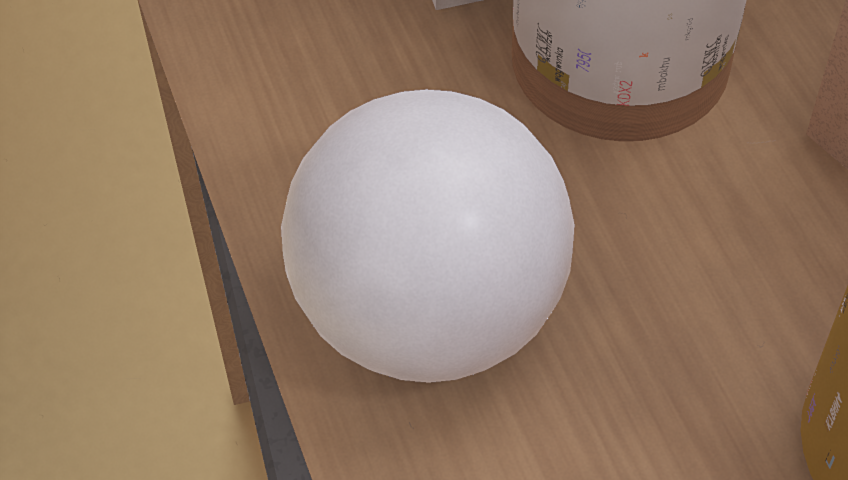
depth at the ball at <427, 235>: 32.1 cm.
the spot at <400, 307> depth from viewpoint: 32.6 cm.
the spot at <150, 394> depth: 131.8 cm.
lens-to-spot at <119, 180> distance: 145.0 cm.
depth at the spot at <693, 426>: 36.3 cm.
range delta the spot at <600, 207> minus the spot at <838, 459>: 6.9 cm.
